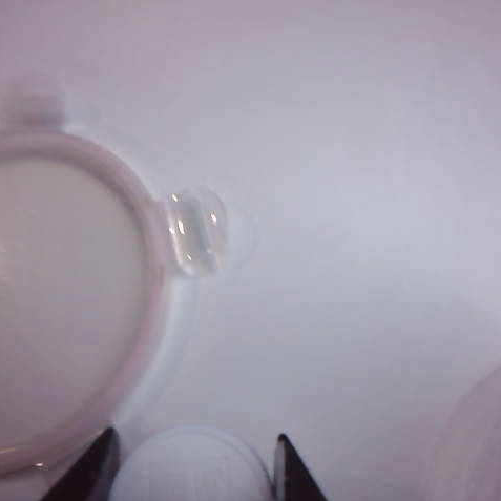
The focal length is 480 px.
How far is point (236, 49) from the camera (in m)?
0.241
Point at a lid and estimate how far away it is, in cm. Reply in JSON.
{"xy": [30, 257], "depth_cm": 22.3}
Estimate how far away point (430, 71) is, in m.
0.219
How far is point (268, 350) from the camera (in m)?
0.195
